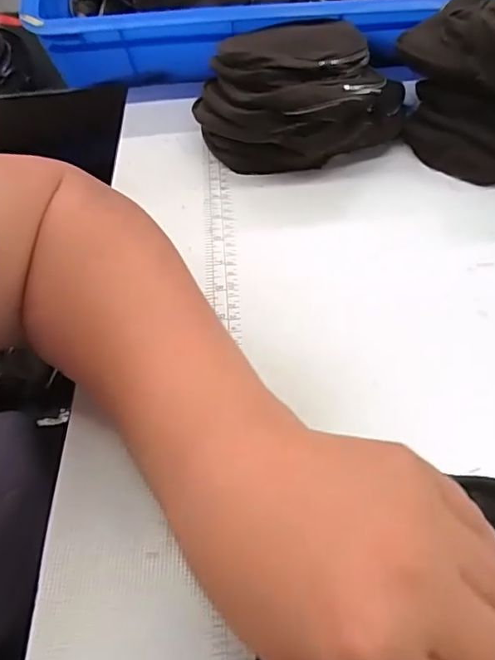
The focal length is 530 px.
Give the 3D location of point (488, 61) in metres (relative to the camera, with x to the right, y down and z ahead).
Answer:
(0.203, -0.225, 0.394)

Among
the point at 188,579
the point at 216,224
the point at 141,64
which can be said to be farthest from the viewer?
the point at 141,64

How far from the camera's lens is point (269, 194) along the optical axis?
1.413 feet

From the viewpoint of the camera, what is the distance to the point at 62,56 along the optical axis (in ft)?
1.72

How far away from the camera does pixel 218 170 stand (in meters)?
0.46

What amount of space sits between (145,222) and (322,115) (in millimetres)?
180

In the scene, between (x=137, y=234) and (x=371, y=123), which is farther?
(x=371, y=123)

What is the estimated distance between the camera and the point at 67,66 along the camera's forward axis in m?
0.54

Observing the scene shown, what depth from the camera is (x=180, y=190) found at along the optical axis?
445 mm

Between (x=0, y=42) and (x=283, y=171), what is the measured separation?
42.4 centimetres

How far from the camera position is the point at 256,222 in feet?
1.34

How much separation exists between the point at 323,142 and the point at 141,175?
16.6cm

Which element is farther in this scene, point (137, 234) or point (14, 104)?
point (14, 104)

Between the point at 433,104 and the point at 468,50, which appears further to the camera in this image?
the point at 433,104

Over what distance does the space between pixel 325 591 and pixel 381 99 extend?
1.379 feet

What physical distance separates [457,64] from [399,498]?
390 millimetres

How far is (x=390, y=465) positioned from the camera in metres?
0.20

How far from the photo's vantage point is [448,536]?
18.8 centimetres

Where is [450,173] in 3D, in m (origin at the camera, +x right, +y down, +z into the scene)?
(0.178, -0.138, 0.431)

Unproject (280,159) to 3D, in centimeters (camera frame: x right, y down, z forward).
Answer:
(2.8, -14.6, 43.0)

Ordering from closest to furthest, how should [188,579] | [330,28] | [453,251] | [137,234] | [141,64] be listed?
[188,579] < [137,234] < [453,251] < [330,28] < [141,64]

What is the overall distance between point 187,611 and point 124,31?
1.595 feet

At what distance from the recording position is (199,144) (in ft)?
1.57
